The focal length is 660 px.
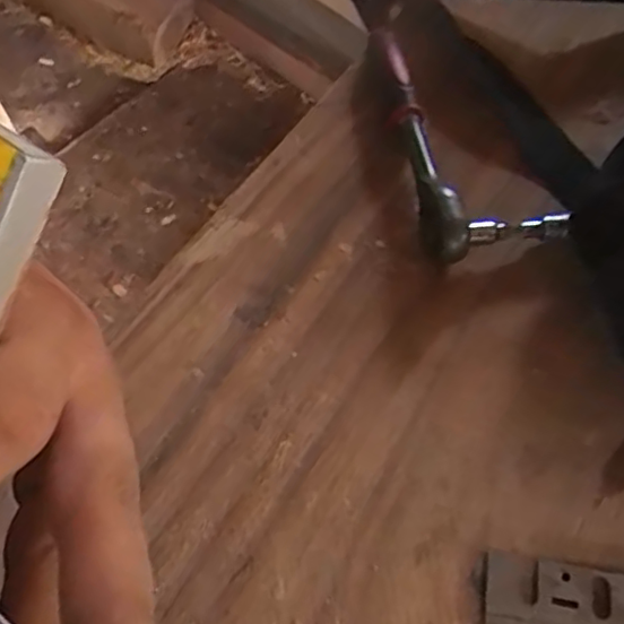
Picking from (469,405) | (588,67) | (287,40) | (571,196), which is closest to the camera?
(469,405)

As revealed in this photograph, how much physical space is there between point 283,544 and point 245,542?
0.015 m

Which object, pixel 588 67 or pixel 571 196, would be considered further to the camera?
pixel 588 67

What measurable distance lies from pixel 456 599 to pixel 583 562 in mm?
52

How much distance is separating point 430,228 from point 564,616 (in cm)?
16.9

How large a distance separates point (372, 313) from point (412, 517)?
9.2cm

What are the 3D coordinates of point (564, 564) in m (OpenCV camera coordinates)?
(0.097, 0.097, 0.254)

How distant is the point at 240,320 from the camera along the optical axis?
0.303 metres

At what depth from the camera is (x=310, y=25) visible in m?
1.105

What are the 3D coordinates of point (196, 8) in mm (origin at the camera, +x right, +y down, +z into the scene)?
(-230, -603, 1296)

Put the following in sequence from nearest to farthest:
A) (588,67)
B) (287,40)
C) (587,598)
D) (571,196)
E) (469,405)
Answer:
(587,598) < (469,405) < (571,196) < (588,67) < (287,40)

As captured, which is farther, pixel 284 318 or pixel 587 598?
pixel 284 318

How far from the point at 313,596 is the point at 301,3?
3.400 ft

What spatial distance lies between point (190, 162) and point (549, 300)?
40.93 inches

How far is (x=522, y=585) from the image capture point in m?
0.253

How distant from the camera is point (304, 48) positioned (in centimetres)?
115.7

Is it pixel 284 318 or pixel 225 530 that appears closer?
pixel 225 530

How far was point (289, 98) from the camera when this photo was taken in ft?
4.126

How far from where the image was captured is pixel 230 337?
0.986ft

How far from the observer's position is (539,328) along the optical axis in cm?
29.8

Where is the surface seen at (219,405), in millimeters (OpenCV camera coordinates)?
(-40, 41, 287)

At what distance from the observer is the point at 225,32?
50.41 inches

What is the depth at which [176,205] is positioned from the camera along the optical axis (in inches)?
47.90
